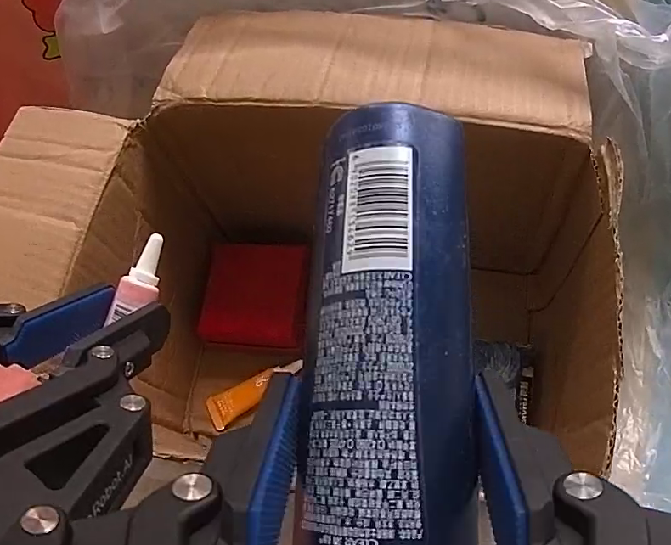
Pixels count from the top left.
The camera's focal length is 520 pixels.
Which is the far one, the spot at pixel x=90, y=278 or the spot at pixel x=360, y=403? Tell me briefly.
The spot at pixel x=90, y=278, I'd say.
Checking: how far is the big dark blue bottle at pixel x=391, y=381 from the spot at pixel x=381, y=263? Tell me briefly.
About 25 mm, straight-line.
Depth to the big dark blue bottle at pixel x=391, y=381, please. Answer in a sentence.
The camera is 98 mm from the big dark blue bottle at pixel x=391, y=381.
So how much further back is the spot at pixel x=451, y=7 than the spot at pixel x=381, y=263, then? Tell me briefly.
About 150 mm.
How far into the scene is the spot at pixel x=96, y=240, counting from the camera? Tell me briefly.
Around 242 mm.
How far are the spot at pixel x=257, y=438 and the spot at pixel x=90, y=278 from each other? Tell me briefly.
Somewhere around 182 mm.
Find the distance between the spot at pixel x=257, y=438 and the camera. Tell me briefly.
94 mm or so.
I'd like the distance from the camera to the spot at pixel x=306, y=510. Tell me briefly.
Looks like 98 mm.
